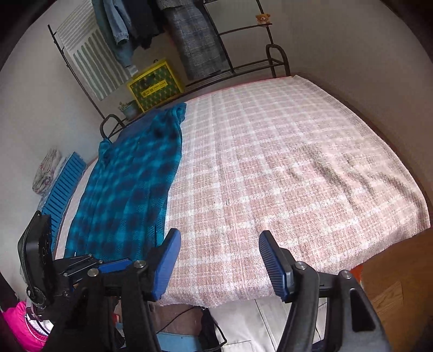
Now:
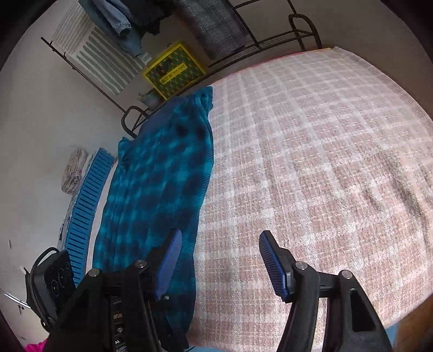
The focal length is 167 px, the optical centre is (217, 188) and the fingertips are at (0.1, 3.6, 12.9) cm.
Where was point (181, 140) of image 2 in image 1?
[158, 141]
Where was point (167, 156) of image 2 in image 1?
[145, 152]
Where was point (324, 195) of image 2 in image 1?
[256, 173]
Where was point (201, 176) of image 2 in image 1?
[172, 163]
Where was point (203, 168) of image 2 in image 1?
[174, 158]
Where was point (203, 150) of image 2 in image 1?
[174, 147]
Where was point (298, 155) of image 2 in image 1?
[240, 150]
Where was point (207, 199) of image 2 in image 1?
[174, 180]
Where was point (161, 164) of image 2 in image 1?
[140, 158]
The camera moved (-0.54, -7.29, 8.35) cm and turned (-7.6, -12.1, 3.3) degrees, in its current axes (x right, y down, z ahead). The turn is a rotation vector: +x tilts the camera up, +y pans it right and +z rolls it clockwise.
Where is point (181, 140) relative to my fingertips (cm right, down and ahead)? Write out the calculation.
Same point in image 1: (158, 141)
Lens distortion: too large to triangulate
Estimated depth ≈ 34.0 cm
Right of the camera ≈ -7.7 cm
Down from the camera ≈ -10.2 cm
From the fingertips = (right, down, depth) - fingertips = (-7.7, -10.2, 34.0) - (0.1, 3.6, 12.9) = (-7.8, -13.8, 21.1) cm
Would the fingertips close on that exact spot? no
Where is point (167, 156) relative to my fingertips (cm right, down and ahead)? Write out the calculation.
Same point in image 1: (145, 152)
Lens distortion: small
With the camera's turn undone = (145, 152) rotated by (7.6, 12.1, -3.3) degrees = (180, 134)
Shift in y = 134 - 156 = -22 px
Pixels from centre = 134 - 188 = -54 px
Depth = (focal length * move down - pixels from centre * move ahead) / shift = (167 * (-7.29) - (-54) * 8.35) / (-22) = (-1217.43 - (-450.9)) / (-22) = -766.53 / (-22) = 34.8 cm
Right of the camera ≈ -11.1 cm
Down from the camera ≈ -7.0 cm
From the fingertips = (right, down, depth) - fingertips = (-11.1, -7.0, 34.8) - (0.1, 3.6, 12.9) = (-11.2, -10.6, 21.9) cm
Would the fingertips close on that exact spot? no
